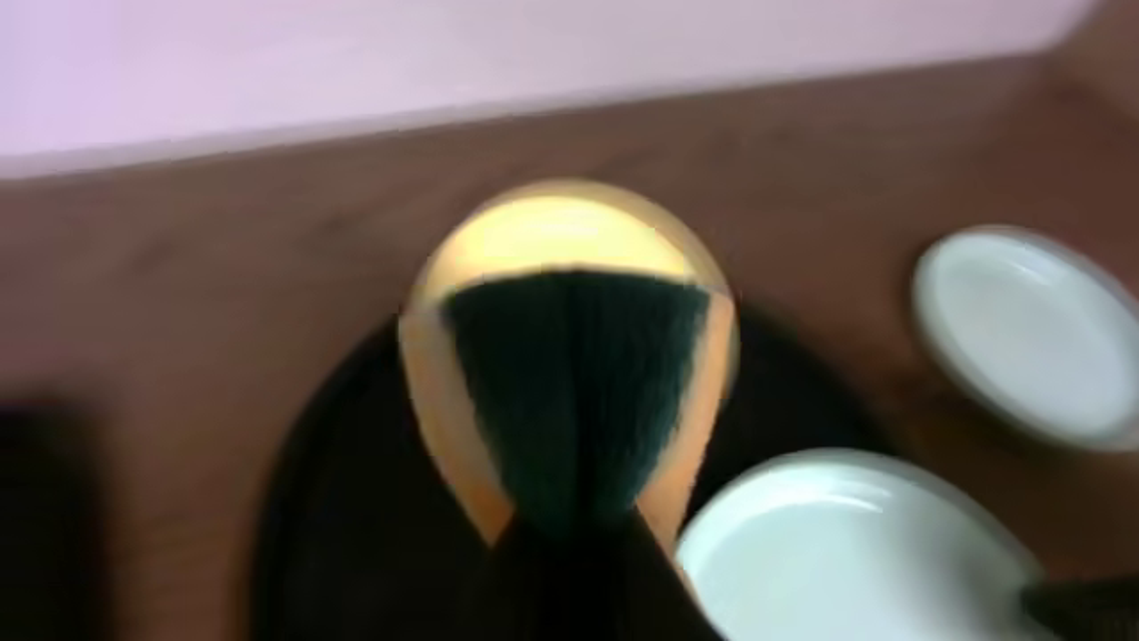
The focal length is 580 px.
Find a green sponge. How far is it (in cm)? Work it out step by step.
Pixel: (575, 339)
Edge pixels: (567, 273), (634, 500)
Span in the image = √((634 − 567)² + (500 − 273)²) = 237 px
Physical span ≈ 3.7 cm
Distance = focal length × physical span ÷ span in the image = 580 × 3.7 ÷ 237 = 9.1 cm
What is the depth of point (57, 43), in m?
0.336
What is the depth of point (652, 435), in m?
0.087
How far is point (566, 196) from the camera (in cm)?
45.6
